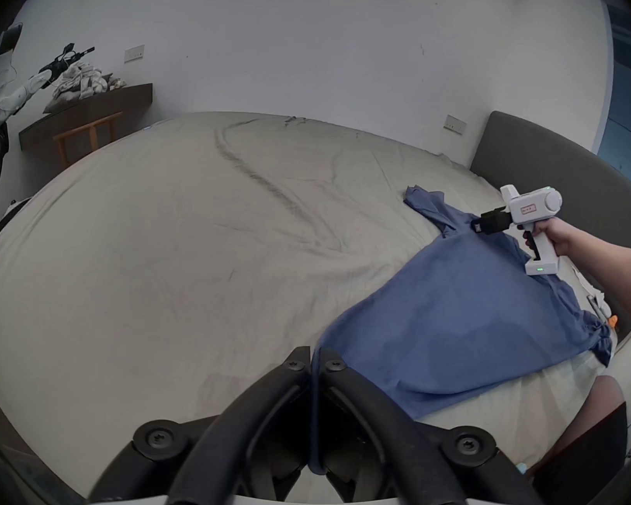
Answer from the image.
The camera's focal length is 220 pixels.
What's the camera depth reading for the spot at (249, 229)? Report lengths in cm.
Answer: 29.4
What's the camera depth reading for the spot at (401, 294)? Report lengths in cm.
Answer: 23.1
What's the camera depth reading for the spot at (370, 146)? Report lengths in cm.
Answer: 88.2
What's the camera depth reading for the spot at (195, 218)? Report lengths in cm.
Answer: 29.2
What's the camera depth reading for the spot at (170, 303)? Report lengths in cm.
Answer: 18.7
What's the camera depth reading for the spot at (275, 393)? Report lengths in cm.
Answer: 6.6
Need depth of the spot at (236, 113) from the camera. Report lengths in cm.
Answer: 103.3
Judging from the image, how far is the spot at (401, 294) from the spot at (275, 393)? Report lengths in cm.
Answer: 19.8
